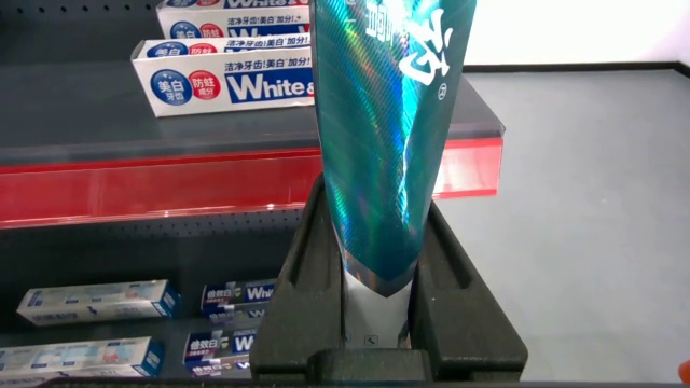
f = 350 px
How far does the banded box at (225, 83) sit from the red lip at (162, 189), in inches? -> 3.4 inches
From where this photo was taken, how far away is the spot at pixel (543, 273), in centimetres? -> 105.2 centimetres
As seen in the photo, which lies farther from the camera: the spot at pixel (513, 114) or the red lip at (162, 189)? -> The spot at pixel (513, 114)
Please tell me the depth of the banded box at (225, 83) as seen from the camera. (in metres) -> 0.254 metres
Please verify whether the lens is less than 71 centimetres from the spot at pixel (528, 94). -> No
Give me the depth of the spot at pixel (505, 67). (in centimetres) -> 192.3 centimetres
